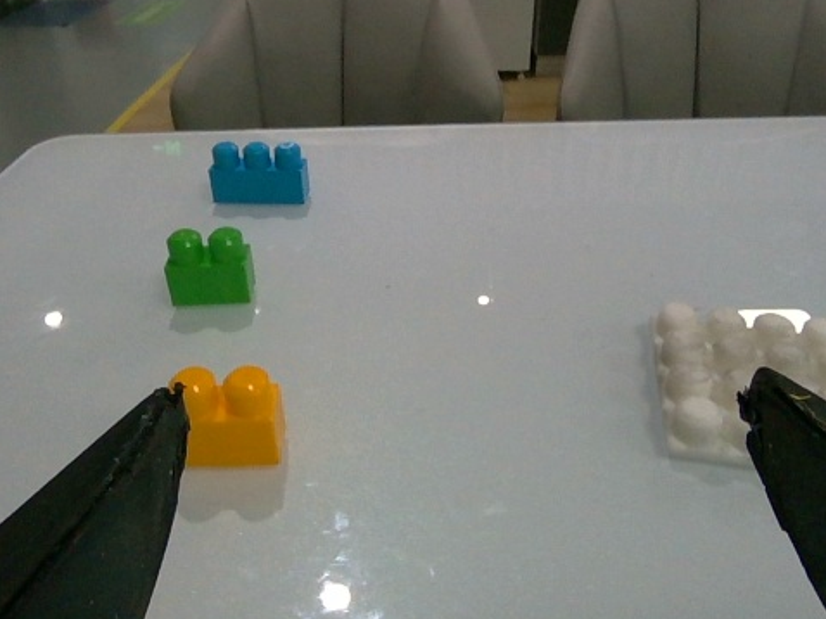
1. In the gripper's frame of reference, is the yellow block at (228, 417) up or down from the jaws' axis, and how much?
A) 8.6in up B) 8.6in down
B
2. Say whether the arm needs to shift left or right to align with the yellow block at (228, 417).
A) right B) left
B
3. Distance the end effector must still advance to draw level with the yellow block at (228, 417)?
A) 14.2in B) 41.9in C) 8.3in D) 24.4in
C
